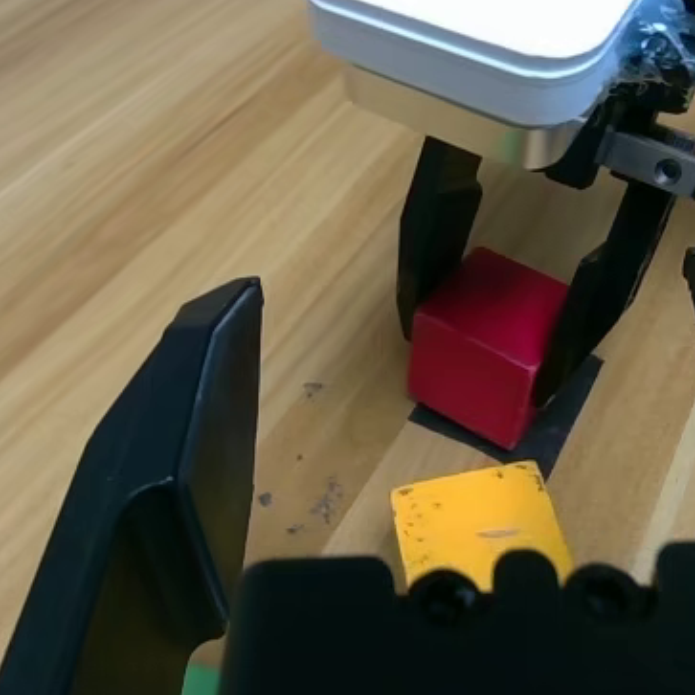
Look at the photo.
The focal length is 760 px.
estimated width of the red block (millimetres):
40
the red block distance from lens (millimetres):
221
